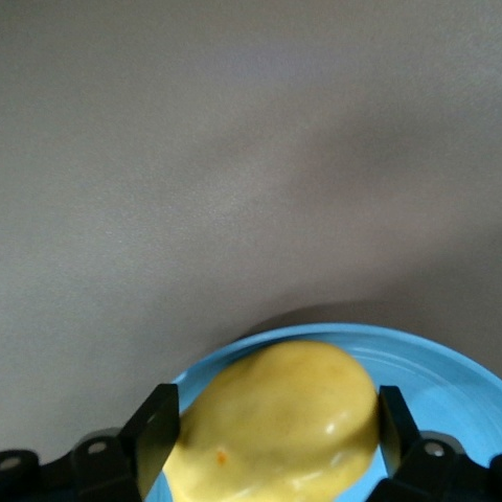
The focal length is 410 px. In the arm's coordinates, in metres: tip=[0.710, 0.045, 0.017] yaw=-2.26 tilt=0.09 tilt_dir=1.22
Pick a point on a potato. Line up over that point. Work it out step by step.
Potato: at (280, 423)
Where the gripper would land: (281, 399)
Gap right in the image ≈ 0.004 m
Gap up in the image ≈ 0.006 m, ignoring height (the point only appears below the landing spot because of the viewpoint)
Image right, in the arm's axes = (cos(yaw), sin(yaw)) = (cos(-2.26), sin(-2.26)) = (-0.636, -0.772)
Image up, in the arm's axes = (-sin(yaw), cos(yaw)) = (0.772, -0.636)
Move = gap right · image right + gap up · image up = 0.004 · (-0.636, -0.772) + 0.006 · (0.772, -0.636) = (0.002, -0.007) m
New position = tip + move = (0.710, 0.045) + (0.002, -0.007) = (0.712, 0.038) m
Length of the move = √(0.002² + (-0.007)²) = 0.007 m
Lined up to begin with (within 0.02 m)? 0.007 < 0.02, so yes
